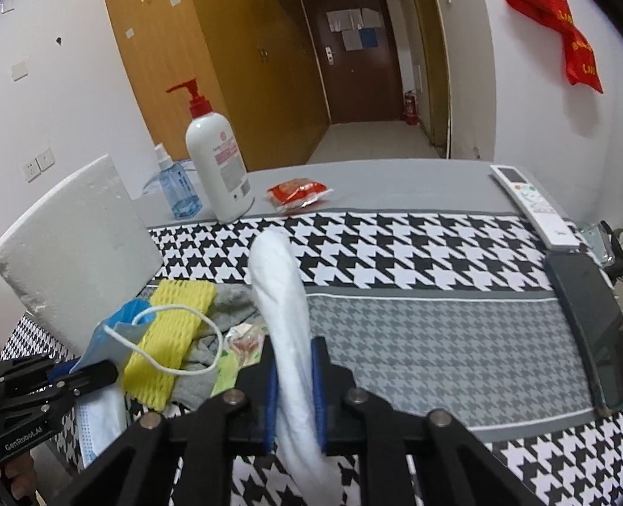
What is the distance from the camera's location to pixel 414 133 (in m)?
2.790

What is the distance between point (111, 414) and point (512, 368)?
0.290 meters

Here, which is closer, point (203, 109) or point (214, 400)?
point (214, 400)

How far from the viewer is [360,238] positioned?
27.8 cm

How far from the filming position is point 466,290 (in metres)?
0.200

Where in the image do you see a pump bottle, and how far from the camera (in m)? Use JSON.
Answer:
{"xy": [220, 166], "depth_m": 0.312}

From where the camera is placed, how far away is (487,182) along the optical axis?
32.6cm

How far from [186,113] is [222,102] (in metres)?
0.242

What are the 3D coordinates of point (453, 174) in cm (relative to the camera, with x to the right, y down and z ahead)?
(21.0, -11.8, 35.4)

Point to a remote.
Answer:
[535, 206]

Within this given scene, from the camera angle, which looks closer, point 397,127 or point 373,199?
point 373,199

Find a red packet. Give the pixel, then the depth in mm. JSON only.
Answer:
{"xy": [298, 193], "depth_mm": 328}

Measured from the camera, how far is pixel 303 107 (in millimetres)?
2422

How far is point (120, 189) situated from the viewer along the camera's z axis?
0.243 metres

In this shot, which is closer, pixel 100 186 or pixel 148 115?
pixel 100 186

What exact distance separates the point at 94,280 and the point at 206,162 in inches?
7.41

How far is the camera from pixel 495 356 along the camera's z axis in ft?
0.495

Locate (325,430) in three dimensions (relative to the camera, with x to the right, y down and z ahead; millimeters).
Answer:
(5, 49, 65)

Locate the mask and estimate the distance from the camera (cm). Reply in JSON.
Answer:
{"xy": [114, 331], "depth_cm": 11.5}

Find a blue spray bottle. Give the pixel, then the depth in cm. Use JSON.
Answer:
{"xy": [177, 188], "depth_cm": 37.9}

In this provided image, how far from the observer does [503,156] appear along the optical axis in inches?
37.22

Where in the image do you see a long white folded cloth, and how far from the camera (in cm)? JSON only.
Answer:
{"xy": [285, 300], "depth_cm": 10.7}

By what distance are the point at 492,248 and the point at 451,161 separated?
22.2cm
